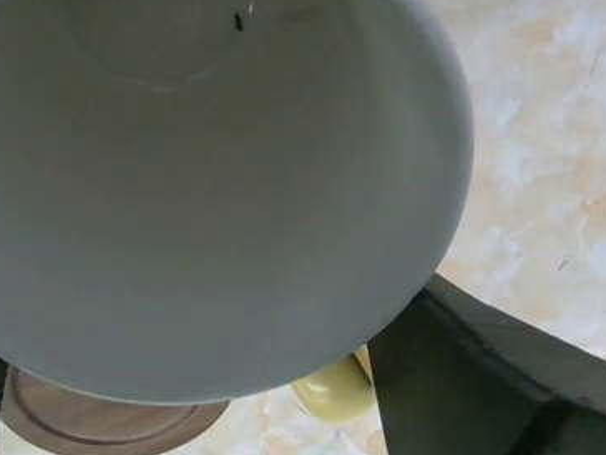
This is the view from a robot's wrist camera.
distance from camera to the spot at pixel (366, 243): 11.5 cm
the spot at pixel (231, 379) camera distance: 10.9 cm
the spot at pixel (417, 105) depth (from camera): 10.3 cm
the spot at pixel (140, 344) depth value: 10.9 cm
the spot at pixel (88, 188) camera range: 13.2 cm
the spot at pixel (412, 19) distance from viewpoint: 8.4 cm
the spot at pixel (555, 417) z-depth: 7.6 cm
